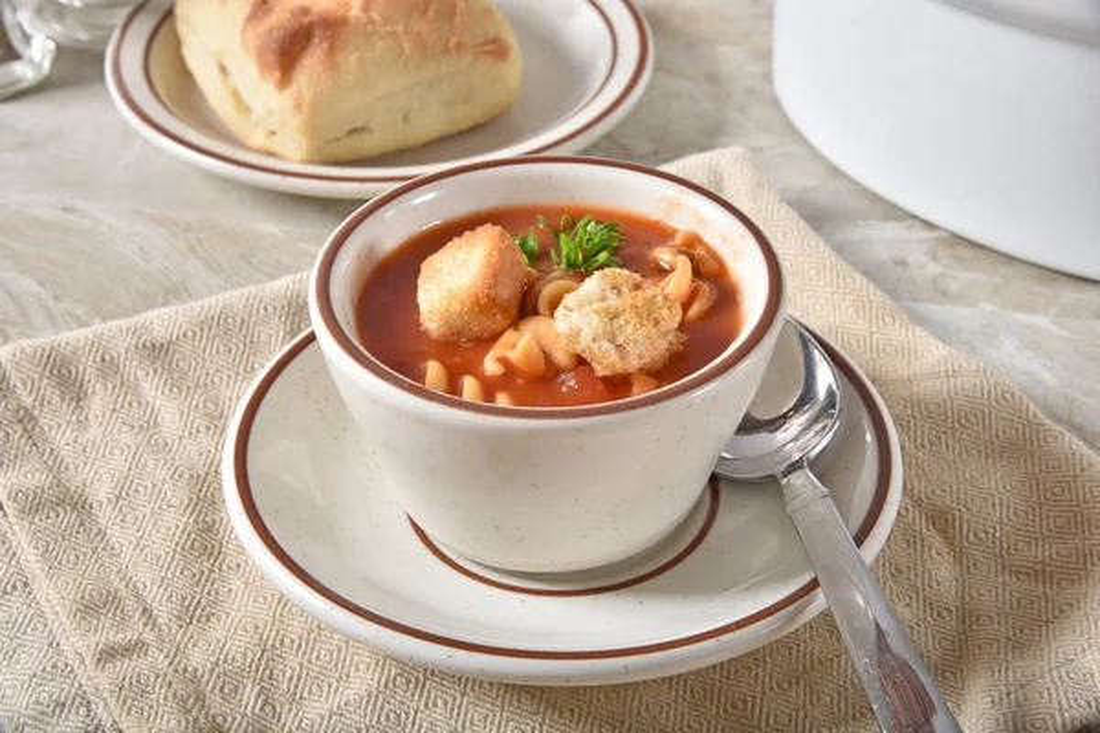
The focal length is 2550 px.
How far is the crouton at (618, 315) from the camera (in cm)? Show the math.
Edge pixels: (553, 320), (682, 320)
Physical size: about 2.5 cm
Apparent size = 682 - 553 = 129 px
Distance from the camera = focal length * physical size / apparent size = 2550 * 2.5 / 129 = 49.4 cm
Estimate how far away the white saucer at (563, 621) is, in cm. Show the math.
Edge pixels: (220, 485), (901, 503)
Physical size: about 13.7 cm
Apparent size = sqrt((901 - 220)^2 + (503 - 485)^2) = 681 px
Distance from the camera = focal length * physical size / apparent size = 2550 * 13.7 / 681 = 51.3 cm
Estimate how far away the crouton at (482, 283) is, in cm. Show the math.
Edge pixels: (483, 224), (483, 340)
Physical size: about 2.4 cm
Apparent size = 340 - 224 = 116 px
Distance from the camera = focal length * physical size / apparent size = 2550 * 2.4 / 116 = 52.8 cm
